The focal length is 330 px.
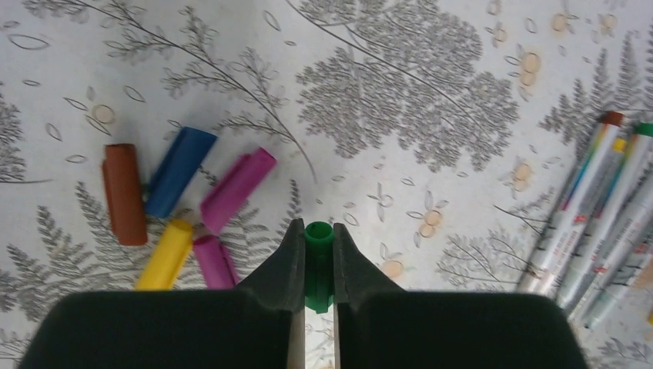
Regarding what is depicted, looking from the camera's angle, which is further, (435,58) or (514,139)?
(514,139)

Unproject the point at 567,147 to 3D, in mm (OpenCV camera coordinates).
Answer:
(141, -24, 194)

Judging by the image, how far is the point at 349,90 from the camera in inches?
5.96

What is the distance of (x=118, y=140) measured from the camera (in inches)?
5.24

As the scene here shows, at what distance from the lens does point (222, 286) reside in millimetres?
151

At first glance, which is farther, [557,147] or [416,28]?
[557,147]

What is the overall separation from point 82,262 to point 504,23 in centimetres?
22.6

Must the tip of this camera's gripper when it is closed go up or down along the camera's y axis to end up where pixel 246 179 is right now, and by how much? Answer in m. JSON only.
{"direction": "up", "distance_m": 0.022}

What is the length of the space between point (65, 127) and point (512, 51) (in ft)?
0.673

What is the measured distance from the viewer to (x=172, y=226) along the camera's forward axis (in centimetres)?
14.1

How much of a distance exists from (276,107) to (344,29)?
0.045 m

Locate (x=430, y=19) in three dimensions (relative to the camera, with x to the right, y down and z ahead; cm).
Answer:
(4.7, -7.8, 15.1)

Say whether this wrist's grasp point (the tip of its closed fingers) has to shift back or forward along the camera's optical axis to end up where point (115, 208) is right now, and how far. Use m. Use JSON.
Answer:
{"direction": "back", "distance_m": 0.018}

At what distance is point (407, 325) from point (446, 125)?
151mm

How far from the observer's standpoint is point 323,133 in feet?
0.505

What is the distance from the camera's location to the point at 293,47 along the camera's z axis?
140 mm

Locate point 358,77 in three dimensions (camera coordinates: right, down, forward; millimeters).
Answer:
(14, -51, 151)

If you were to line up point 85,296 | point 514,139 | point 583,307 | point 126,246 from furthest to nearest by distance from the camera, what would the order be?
point 583,307, point 514,139, point 126,246, point 85,296

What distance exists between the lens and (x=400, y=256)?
0.606ft

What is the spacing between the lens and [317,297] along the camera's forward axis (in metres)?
0.122

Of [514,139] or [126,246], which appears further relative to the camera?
[514,139]

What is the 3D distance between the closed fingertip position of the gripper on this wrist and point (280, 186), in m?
0.029

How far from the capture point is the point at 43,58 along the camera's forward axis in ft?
0.391

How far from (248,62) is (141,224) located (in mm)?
81

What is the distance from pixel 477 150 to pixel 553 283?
123 mm

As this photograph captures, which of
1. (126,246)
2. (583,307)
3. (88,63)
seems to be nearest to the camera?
(88,63)

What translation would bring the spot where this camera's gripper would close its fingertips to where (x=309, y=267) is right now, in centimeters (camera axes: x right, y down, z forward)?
(-0.5, 1.0, -2.9)
